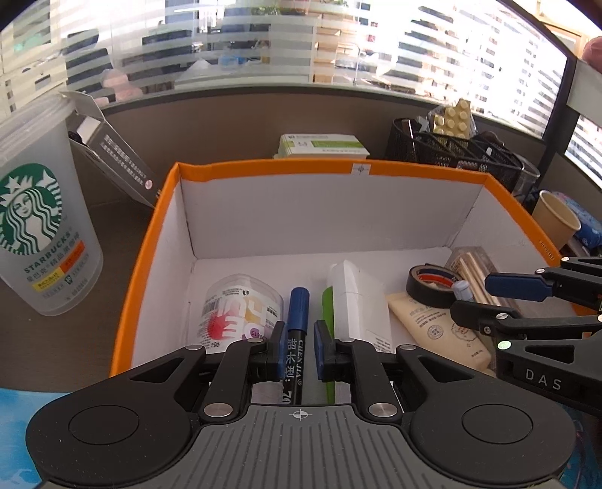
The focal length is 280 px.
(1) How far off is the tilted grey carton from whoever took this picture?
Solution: Around 19.9 centimeters
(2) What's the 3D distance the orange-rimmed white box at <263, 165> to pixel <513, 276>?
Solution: Around 19.7 centimeters
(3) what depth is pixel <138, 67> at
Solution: Around 21.6 centimeters
